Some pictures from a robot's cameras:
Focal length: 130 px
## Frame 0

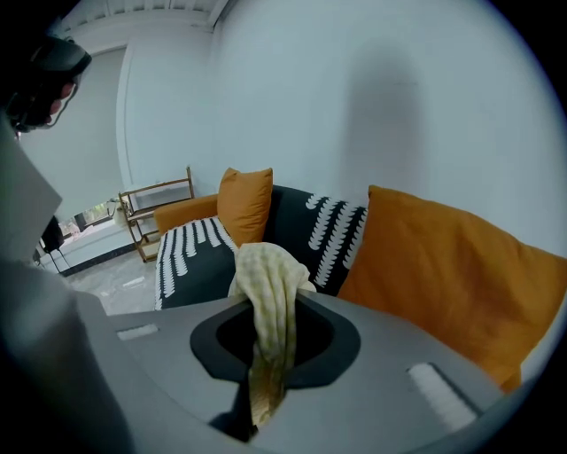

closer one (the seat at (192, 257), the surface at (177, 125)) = seat at (192, 257)
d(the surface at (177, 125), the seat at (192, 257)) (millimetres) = 1402
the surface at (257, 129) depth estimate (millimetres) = 638
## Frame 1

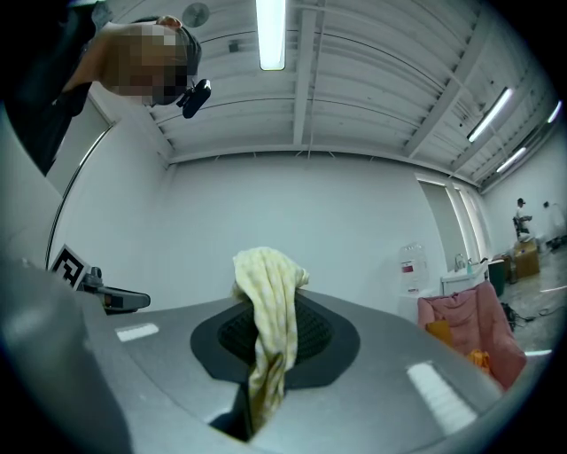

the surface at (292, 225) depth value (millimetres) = 1322
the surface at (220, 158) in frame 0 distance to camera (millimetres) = 1054
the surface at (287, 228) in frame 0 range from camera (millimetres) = 549
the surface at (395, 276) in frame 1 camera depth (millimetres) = 1100
